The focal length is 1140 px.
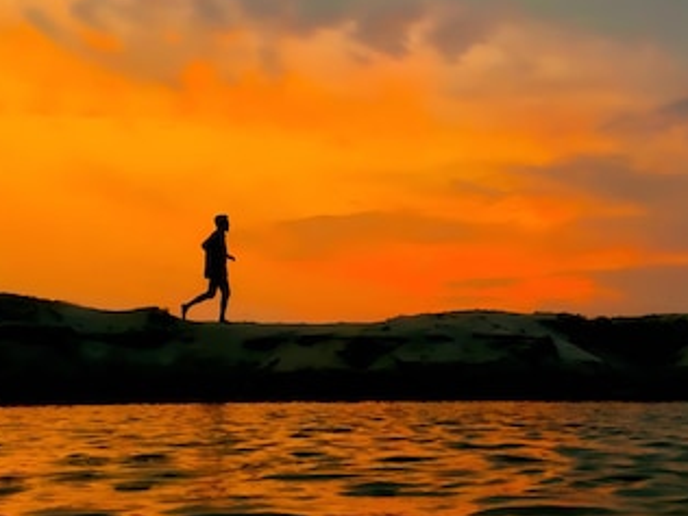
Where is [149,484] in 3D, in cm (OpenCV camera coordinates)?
(-157, 184, 962)

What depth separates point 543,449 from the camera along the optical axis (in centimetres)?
1253

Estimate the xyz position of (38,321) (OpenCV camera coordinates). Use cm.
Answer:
(-643, 132, 2508)

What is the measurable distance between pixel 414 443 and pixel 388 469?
2.84 meters

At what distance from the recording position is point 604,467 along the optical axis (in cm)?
1065

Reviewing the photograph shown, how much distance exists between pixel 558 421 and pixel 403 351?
314 inches

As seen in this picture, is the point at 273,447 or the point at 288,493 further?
the point at 273,447

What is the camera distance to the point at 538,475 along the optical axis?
394 inches

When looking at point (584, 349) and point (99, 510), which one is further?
point (584, 349)

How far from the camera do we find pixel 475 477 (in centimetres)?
999

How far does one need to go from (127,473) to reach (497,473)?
10.8ft

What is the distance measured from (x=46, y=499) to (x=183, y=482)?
1.24m

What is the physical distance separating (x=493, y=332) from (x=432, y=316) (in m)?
2.20

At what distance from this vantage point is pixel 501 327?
86.4 ft

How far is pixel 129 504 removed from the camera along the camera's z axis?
27.9 ft

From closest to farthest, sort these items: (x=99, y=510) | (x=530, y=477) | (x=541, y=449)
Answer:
(x=99, y=510) → (x=530, y=477) → (x=541, y=449)

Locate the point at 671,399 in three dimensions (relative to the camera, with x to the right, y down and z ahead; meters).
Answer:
(6.62, 2.87, 22.75)

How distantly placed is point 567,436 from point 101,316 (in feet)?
46.7

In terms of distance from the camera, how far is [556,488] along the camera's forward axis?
9118mm

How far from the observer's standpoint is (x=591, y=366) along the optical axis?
2505 centimetres

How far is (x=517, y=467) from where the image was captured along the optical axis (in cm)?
1072

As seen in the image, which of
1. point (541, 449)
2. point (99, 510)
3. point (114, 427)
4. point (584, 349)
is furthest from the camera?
point (584, 349)

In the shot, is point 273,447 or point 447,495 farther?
point 273,447
